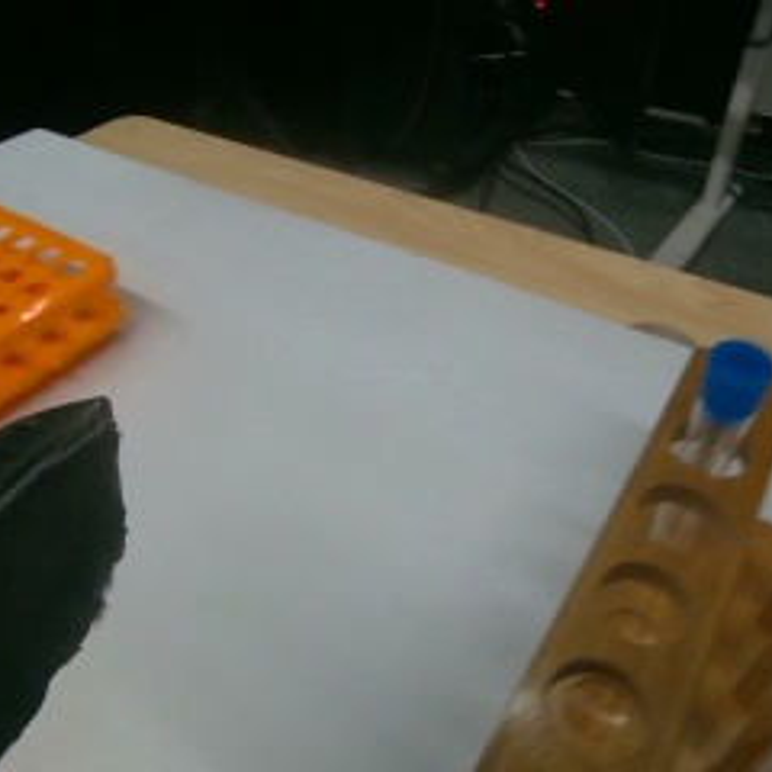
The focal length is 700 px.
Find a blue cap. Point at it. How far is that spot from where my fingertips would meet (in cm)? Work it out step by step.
Where the fingertips would meet: pixel (443, 425), depth ≈ 11.2 cm
Blue cap: pixel (741, 365), depth ≈ 17.4 cm
Forward = object depth − fingertip depth = 17.4 − 11.2 = 6.2 cm
Right of the fingertips ≈ 8.0 cm
Down from the fingertips ≈ -1.1 cm
Total distance = √(forward² + right² + down²) = √(6.2² + 8.0² + (-1.1)²) = 10.2 cm
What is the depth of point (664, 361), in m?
0.36
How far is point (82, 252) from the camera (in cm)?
36.9
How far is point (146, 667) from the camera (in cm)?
25.2
